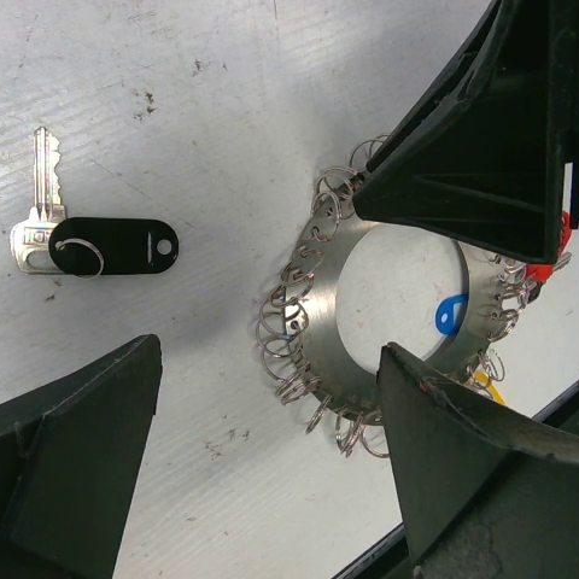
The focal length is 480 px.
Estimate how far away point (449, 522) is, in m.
0.082
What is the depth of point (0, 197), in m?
0.167
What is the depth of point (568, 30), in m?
0.103
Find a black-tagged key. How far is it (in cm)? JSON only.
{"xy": [132, 246], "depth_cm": 18.5}
